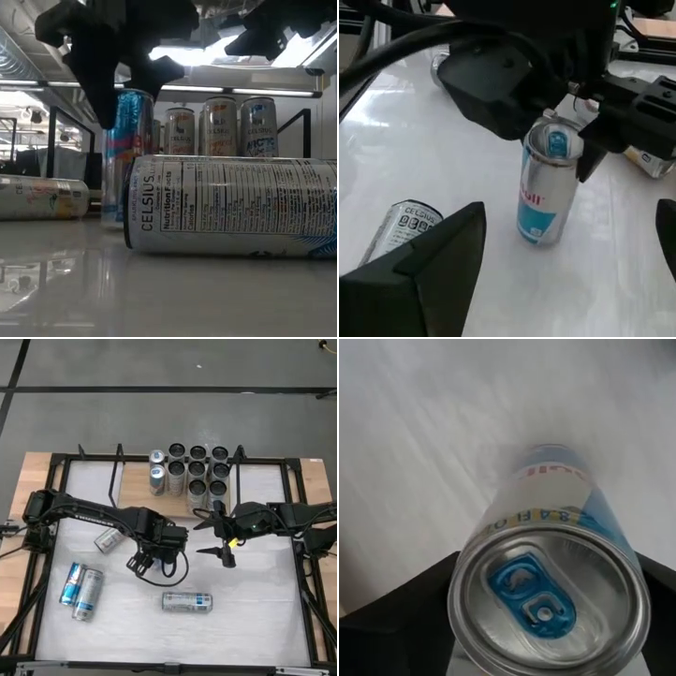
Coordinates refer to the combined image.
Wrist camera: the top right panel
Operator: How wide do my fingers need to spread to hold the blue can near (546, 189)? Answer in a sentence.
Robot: It measures about 48 millimeters.
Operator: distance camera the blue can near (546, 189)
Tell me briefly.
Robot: Maybe 250 millimeters.
